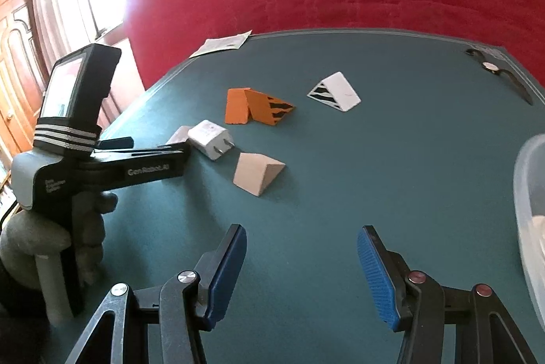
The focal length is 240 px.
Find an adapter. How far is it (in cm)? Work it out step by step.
Pixel: (211, 137)
Edges: (199, 150), (222, 127)
Apparent size = sqrt((222 - 199)^2 + (150 - 127)^2) = 33 px
Actual size: about 3.0 cm
Distance from the camera = focal length * actual size / apparent size = 240 * 3.0 / 33 = 21.8 cm
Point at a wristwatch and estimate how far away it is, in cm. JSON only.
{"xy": [492, 66], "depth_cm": 28.3}
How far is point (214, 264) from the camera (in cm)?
8.2
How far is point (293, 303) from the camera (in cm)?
12.4
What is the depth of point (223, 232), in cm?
16.5
